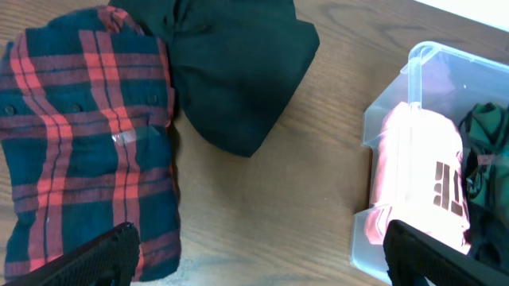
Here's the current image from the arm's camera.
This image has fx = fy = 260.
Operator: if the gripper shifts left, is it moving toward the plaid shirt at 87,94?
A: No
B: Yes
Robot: B: Yes
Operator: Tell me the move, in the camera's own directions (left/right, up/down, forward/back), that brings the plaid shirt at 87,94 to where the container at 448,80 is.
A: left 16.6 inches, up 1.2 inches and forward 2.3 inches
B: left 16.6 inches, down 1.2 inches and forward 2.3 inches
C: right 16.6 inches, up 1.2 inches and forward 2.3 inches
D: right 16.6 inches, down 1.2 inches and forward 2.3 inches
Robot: C: right 16.6 inches, up 1.2 inches and forward 2.3 inches
